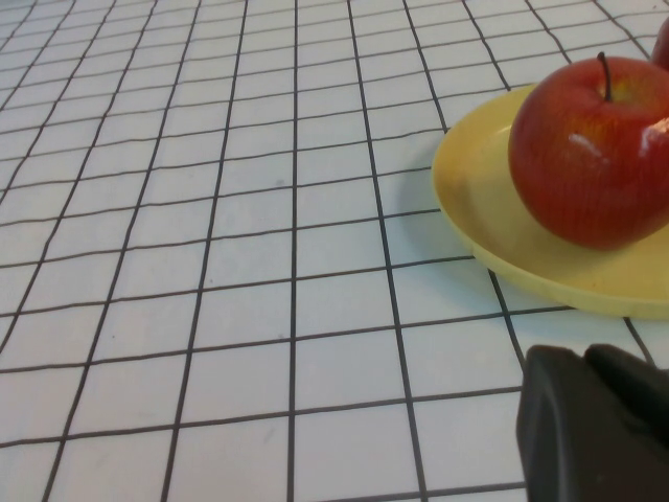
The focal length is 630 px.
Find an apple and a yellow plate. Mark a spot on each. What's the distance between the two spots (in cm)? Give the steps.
Apple: pixel (589, 140), depth ≈ 25.5 cm
Yellow plate: pixel (614, 282), depth ≈ 28.7 cm
Difference across the image ≈ 6.3 cm
Depth difference = 28.7 − 25.5 = 3.2 cm
Total distance = √(difference across the image² + depth difference²) = √(6.3² + 3.2²) = 7.1 cm
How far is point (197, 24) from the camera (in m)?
0.595
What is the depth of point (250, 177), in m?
0.399
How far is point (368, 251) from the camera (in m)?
0.331
